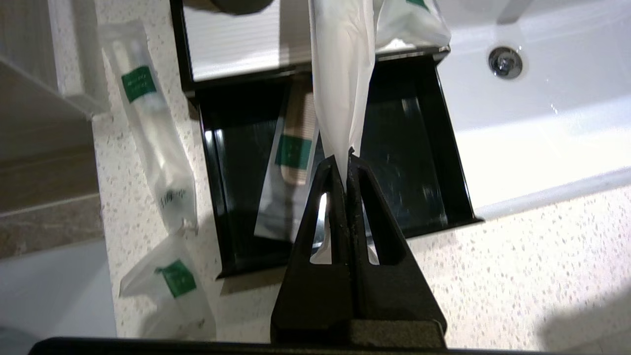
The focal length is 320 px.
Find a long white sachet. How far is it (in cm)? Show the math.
Location: (340, 74)
Endpoints: (313, 92), (368, 90)
Size in the image = √((368 − 313)² + (92 − 90)²) = 55 px
Real size ≈ 2.3 cm
Depth = focal length × real size / size in the image = 320 × 2.3 / 55 = 13.4 cm
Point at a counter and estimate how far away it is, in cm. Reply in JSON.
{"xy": [493, 276], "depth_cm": 29.4}
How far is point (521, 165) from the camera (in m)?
0.468
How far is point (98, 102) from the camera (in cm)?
27.7
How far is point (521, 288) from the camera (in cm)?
29.4
